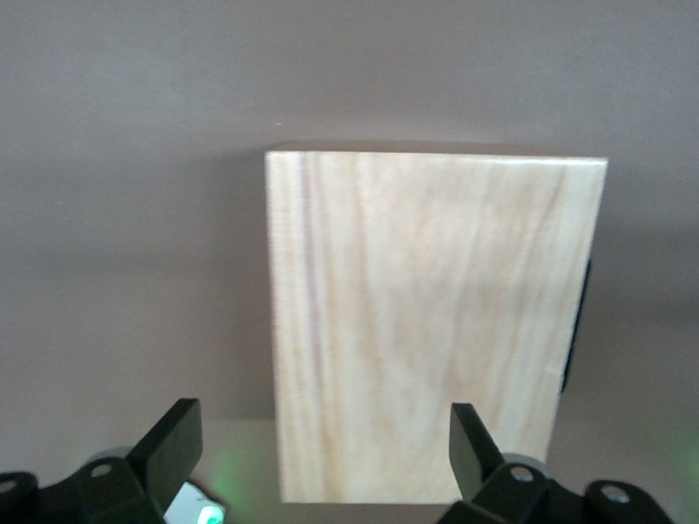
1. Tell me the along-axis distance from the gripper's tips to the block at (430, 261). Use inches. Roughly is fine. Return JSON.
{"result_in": 7}
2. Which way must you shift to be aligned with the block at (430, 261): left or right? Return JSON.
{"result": "right"}
